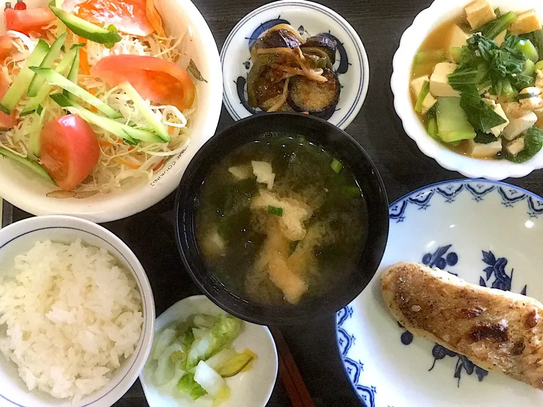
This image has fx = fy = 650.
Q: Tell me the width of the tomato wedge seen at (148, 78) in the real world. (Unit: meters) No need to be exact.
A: 0.02 m
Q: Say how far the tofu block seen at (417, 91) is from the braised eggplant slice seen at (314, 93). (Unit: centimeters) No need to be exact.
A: 7 cm
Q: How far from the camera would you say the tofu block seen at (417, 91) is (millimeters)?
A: 426 mm
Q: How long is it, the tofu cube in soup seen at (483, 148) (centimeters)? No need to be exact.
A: 2 cm
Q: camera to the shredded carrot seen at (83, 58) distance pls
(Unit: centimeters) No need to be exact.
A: 37 cm
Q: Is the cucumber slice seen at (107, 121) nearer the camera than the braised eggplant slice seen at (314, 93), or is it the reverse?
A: The cucumber slice
